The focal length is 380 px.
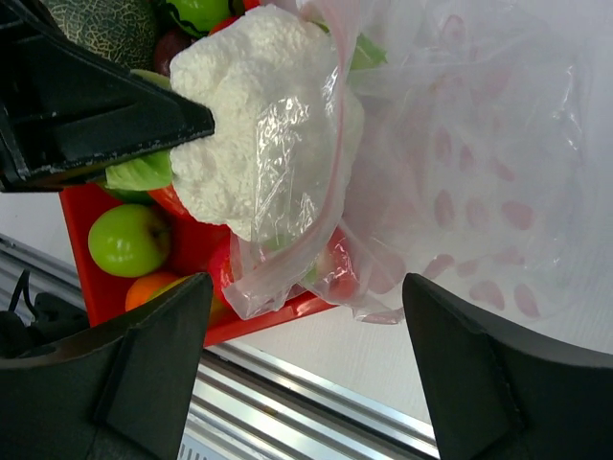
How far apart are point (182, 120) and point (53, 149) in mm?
57

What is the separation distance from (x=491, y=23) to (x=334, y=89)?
22.8 centimetres

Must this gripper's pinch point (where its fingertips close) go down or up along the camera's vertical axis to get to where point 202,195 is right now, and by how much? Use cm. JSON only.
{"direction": "up", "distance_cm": 3.8}

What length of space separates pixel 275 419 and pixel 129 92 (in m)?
0.348

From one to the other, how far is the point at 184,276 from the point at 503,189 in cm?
33.8

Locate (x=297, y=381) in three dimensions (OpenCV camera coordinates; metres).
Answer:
(-0.013, 0.153, 0.387)

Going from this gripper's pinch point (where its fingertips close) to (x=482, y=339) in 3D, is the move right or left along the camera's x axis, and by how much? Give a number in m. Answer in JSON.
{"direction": "right", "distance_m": 0.041}

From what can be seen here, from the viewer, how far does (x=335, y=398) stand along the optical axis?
371mm

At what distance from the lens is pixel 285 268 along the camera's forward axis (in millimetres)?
195

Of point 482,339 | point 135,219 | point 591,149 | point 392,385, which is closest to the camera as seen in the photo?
point 482,339

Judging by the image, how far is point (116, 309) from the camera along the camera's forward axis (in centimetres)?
40.7

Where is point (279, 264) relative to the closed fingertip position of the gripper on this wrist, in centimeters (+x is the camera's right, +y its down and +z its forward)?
(-1.4, -0.4, 4.4)

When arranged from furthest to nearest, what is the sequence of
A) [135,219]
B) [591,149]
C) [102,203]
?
[102,203]
[135,219]
[591,149]

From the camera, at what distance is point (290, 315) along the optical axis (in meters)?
0.302

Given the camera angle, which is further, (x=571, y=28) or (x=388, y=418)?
(x=388, y=418)

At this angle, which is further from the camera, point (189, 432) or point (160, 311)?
point (189, 432)

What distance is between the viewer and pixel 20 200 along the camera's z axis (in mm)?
559

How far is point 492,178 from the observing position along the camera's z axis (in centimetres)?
31.8

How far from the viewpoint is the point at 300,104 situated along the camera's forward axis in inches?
6.83

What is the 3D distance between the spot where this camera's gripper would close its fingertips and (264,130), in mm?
72

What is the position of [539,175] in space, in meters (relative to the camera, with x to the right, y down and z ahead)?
(0.188, -0.048, 0.304)

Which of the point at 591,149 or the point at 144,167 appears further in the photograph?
the point at 591,149

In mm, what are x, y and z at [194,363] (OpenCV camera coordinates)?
(-39, 43, 125)

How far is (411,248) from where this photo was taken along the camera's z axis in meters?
0.342

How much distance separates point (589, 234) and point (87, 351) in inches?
13.45

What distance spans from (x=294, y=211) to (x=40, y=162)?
0.113m

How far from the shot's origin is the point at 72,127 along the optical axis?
16.5 centimetres
